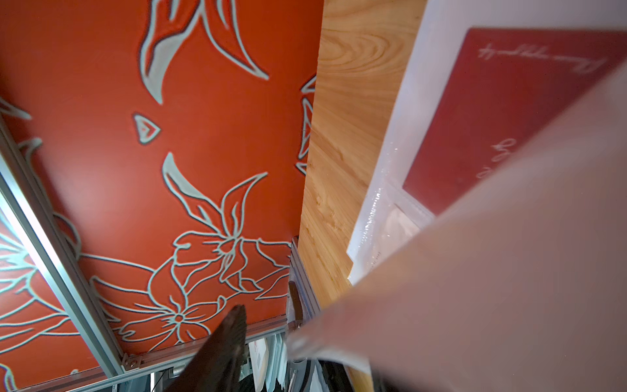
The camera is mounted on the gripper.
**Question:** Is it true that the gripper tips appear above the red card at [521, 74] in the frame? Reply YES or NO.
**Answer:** NO.

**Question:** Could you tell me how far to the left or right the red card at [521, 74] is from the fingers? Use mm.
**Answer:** To line the gripper up with the red card at [521, 74], it needs to move 94 millimeters to the right.

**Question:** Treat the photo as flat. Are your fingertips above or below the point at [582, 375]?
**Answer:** The fingertips appear above the point at [582, 375] in the photo.

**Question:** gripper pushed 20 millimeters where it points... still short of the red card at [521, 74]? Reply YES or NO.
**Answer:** YES.

